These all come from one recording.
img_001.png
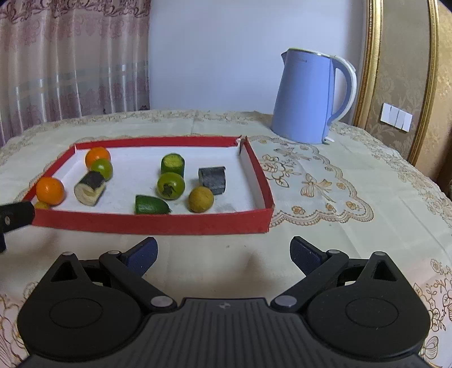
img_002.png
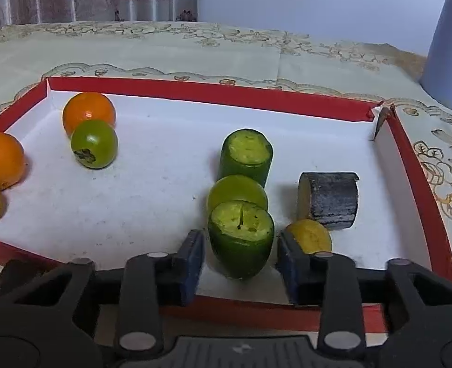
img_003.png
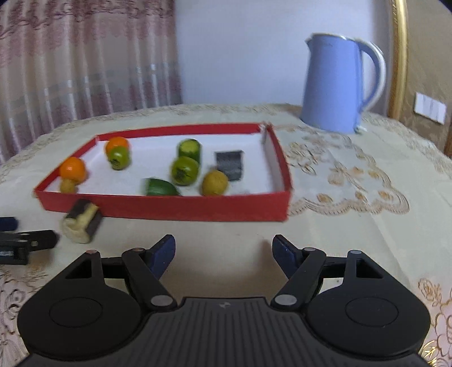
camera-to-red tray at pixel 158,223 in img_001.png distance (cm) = 19.6
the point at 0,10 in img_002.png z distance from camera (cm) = 68.6
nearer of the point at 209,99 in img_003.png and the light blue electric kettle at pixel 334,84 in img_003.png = light blue electric kettle at pixel 334,84 in img_003.png
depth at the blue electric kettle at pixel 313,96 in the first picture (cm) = 42.7
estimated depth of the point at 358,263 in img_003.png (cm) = 7.6
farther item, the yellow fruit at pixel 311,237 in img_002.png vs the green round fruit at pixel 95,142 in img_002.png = green round fruit
